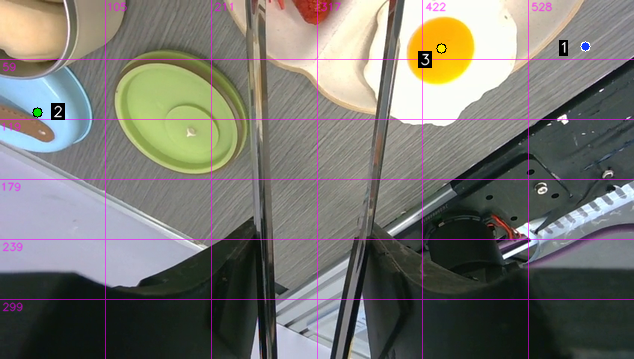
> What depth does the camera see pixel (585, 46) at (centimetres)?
22.2 cm
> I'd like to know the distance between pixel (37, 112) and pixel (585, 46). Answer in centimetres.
42.6 cm
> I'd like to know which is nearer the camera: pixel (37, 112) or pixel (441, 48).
Pixel (441, 48)
